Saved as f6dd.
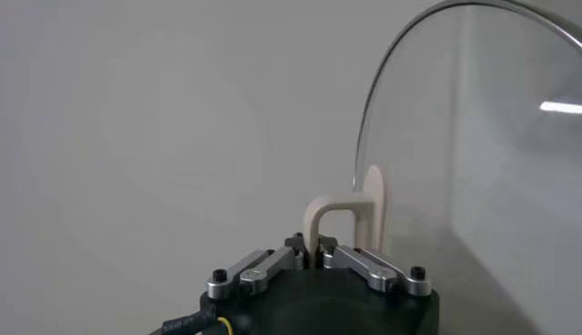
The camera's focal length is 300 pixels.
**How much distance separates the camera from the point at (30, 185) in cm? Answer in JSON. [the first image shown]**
{"estimate_cm": 67.6}

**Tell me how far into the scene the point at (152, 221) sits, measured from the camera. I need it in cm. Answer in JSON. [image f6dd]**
{"estimate_cm": 68.0}

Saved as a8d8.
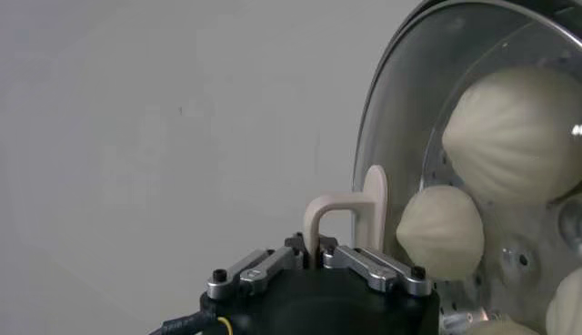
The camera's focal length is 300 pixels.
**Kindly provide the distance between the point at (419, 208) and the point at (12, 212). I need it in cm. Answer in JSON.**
{"estimate_cm": 60.0}

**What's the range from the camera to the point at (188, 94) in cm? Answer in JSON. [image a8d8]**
{"estimate_cm": 46.5}

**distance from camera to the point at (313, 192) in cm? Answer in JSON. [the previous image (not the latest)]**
{"estimate_cm": 62.8}

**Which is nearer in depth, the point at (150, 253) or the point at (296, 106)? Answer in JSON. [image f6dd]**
{"estimate": "point at (296, 106)"}

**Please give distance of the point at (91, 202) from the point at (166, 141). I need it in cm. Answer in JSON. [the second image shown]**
{"estimate_cm": 15.9}

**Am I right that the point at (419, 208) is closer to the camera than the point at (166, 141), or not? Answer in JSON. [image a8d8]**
{"estimate": true}

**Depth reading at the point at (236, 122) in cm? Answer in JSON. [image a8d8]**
{"estimate_cm": 47.6}

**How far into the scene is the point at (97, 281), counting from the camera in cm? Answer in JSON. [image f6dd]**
{"estimate_cm": 73.3}

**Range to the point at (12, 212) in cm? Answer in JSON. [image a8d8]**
{"estimate_cm": 47.3}

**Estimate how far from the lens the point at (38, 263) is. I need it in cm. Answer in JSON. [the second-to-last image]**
{"estimate_cm": 73.4}

